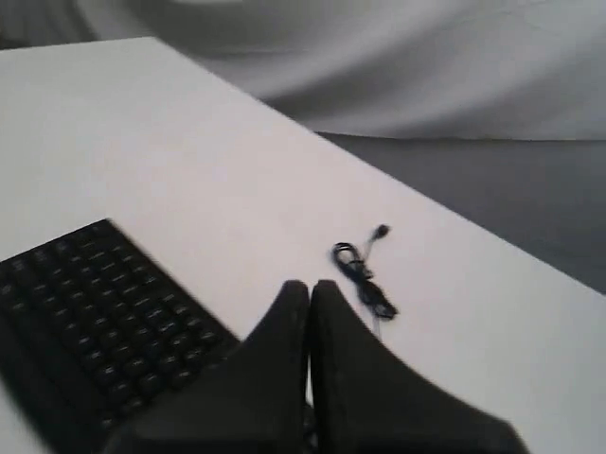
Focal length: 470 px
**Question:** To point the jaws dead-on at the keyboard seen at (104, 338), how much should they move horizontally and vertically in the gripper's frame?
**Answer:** You'd move 16.1 cm left and 16.1 cm down.

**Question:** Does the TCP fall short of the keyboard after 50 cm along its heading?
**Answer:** no

